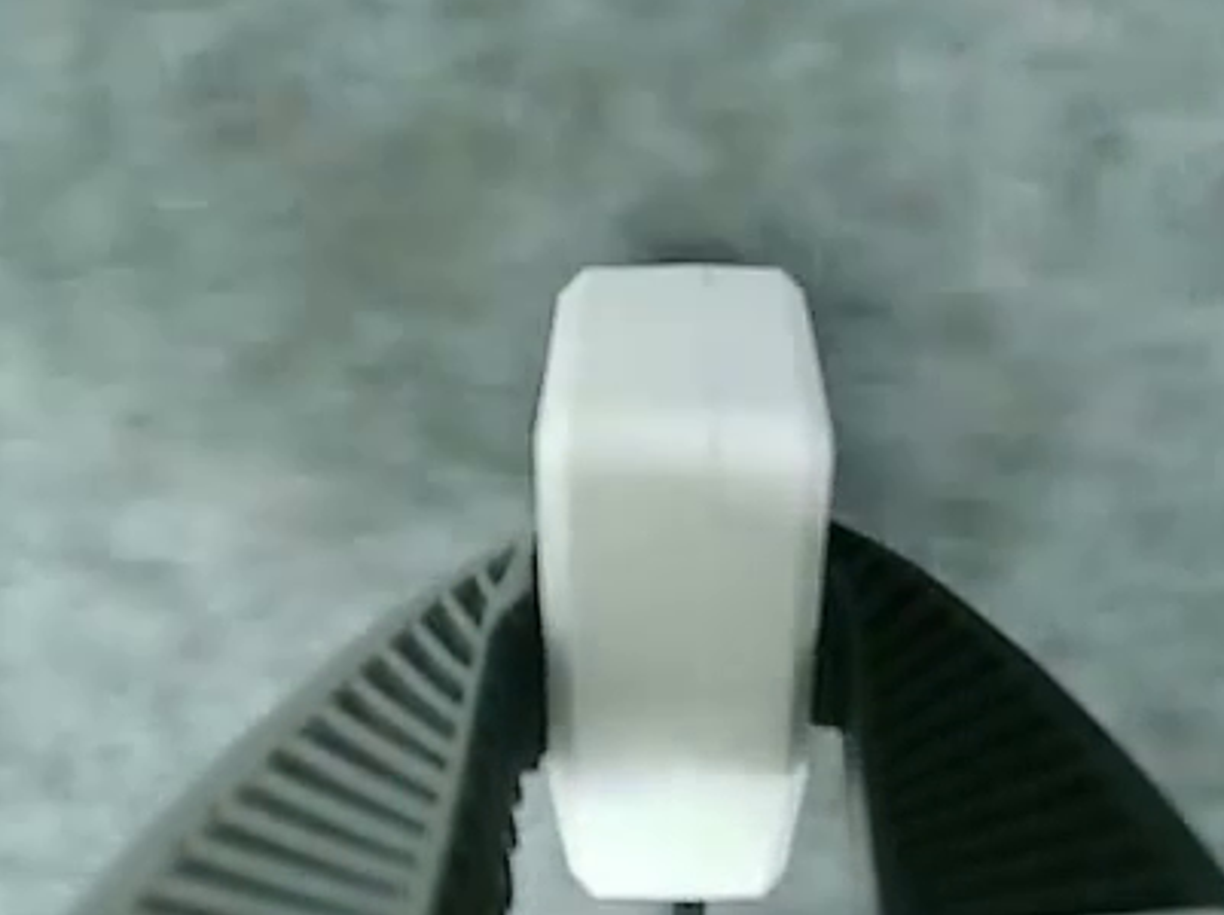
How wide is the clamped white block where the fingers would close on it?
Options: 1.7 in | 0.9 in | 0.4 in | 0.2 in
0.9 in
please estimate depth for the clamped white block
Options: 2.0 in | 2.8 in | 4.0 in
4.0 in
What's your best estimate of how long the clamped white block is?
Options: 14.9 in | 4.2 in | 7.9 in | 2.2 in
2.2 in
